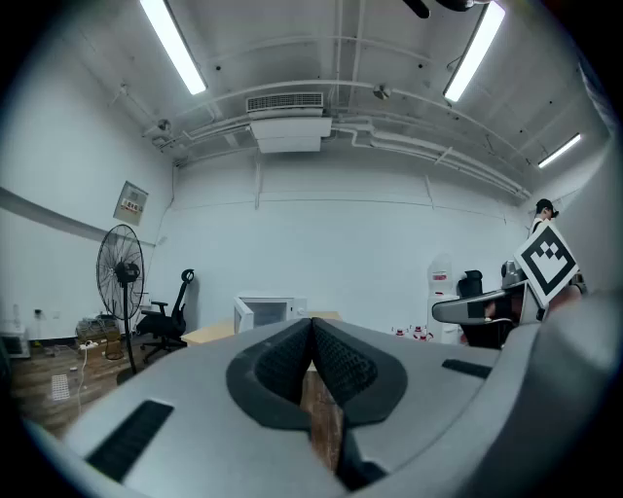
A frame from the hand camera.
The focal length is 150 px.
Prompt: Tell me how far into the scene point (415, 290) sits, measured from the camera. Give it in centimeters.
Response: Roughly 177.3 centimeters from the viewpoint.

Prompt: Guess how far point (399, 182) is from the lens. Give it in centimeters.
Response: About 213.6 centimeters.

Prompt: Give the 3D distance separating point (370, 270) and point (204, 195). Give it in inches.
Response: They're about 113.2 inches apart.

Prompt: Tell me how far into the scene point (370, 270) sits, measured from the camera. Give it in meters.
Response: Roughly 1.849 meters.

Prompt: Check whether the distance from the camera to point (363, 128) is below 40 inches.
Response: No.

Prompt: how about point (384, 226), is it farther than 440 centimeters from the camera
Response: No.

